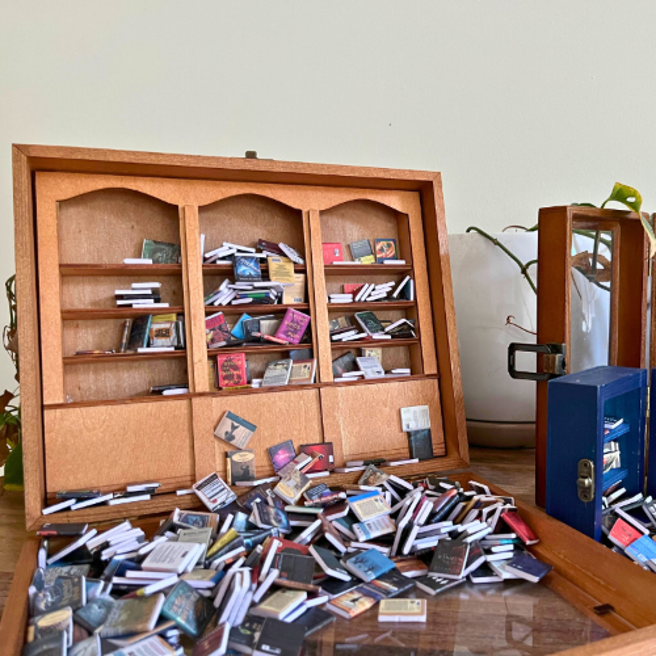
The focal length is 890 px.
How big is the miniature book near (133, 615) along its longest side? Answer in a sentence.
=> Based on the photo, the length of the miniature book near (133, 615) is estimated at 2.8 cm.
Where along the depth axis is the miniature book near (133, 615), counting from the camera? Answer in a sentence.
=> In camera coordinates, the miniature book near (133, 615) has a depth of 36.5 cm.
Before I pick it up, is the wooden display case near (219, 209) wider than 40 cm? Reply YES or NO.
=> NO.
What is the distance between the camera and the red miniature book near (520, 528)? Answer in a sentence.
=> Seen from the camera, the red miniature book near (520, 528) lies at a depth of 43.8 cm.
